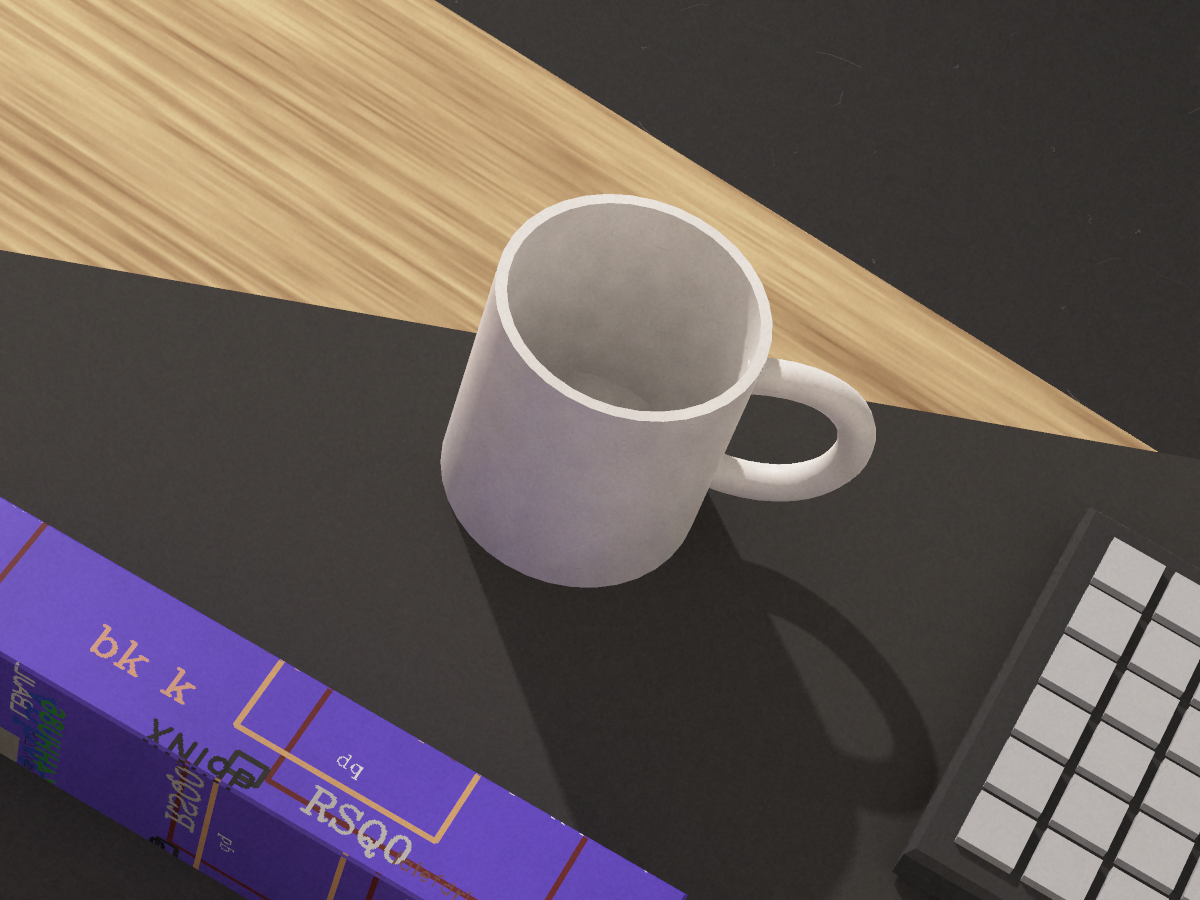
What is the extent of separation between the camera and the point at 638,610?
76.8 centimetres

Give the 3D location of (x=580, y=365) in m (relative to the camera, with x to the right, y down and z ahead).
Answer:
(-0.005, -0.023, 0.801)

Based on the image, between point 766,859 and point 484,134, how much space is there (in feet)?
0.792

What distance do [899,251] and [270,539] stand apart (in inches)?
44.47

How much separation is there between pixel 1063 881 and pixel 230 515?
9.18 inches

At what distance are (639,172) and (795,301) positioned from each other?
0.061 metres

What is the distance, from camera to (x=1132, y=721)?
2.499 ft

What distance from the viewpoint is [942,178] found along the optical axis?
74.20 inches

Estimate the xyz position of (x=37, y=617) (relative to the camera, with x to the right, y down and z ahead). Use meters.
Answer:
(-0.131, 0.039, 0.675)

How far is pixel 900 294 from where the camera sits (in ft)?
2.796

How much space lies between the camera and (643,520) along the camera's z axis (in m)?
0.746

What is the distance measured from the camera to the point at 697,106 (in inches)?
73.74

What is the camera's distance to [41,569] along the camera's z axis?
68.2 centimetres

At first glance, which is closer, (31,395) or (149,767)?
(149,767)

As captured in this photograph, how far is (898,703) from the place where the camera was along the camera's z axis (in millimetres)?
769

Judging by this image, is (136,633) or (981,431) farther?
(981,431)

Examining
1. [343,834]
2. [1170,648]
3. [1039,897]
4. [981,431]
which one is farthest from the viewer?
[981,431]

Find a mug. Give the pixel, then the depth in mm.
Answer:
[634,345], 790 mm
